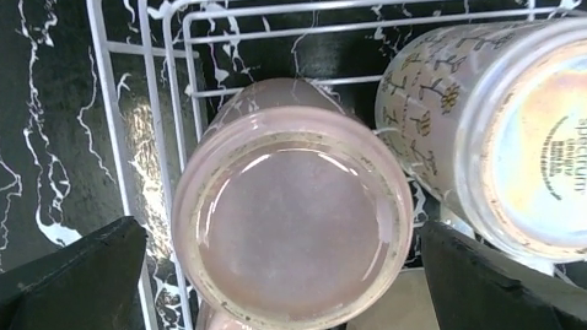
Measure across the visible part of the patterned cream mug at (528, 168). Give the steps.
Actual span ≈ 8.0 cm
Opposite edges: (528, 22), (528, 254)
Span in the image = 254 − 22 = 232 px
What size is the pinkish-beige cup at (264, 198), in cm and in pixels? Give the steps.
Actual span ≈ 8.3 cm
Opposite edges: (198, 146), (384, 292)
Span in the image = √((384 − 198)² + (292 − 146)²) = 236 px
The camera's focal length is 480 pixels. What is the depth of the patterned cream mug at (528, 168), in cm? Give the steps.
Distance = focal length × actual span / span in the image = 480 × 8.0 / 232 = 16.6 cm
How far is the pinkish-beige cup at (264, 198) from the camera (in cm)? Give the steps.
Distance = focal length × actual span / span in the image = 480 × 8.3 / 236 = 16.9 cm
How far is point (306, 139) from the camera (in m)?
0.15
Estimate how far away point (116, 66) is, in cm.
28.0
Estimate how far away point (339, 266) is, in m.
0.17
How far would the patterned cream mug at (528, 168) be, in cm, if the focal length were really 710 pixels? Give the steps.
Distance = focal length × actual span / span in the image = 710 × 8.0 / 232 = 24.5 cm
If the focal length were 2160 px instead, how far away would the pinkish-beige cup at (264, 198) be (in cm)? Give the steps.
Distance = focal length × actual span / span in the image = 2160 × 8.3 / 236 = 76.0 cm
